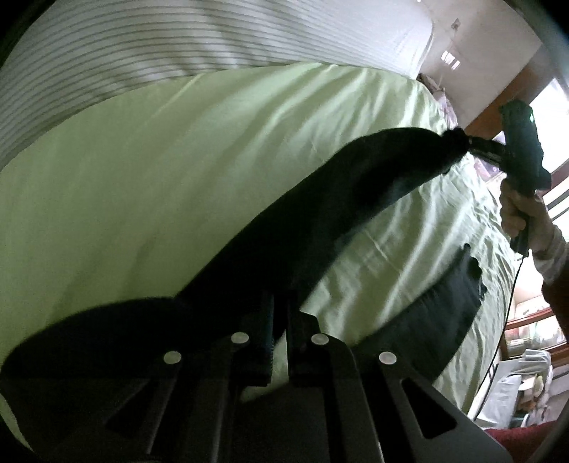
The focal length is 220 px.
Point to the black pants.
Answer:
(320, 220)

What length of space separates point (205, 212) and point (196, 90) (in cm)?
16.2

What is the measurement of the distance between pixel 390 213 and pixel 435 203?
0.431 feet

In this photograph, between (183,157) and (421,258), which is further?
(421,258)

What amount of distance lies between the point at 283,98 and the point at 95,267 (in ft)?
1.004

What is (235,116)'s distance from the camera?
0.749ft

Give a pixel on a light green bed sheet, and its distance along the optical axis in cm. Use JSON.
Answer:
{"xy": [142, 178], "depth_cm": 17.1}

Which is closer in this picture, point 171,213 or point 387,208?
point 171,213

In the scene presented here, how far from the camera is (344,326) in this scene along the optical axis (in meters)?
0.212

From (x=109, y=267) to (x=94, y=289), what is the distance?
0.085 ft

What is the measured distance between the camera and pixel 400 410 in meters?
0.039

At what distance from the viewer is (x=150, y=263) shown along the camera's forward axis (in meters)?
0.162

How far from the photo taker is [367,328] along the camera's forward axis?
0.714ft

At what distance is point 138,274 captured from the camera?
15.6 cm

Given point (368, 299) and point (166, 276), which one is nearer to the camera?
point (166, 276)

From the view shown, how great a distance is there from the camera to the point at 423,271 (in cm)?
26.1

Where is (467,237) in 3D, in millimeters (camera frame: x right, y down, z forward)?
(373, -5, 321)

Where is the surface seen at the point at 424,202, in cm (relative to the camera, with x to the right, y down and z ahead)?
(23.9, -6.1, 30.6)

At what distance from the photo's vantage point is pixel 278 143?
0.248m
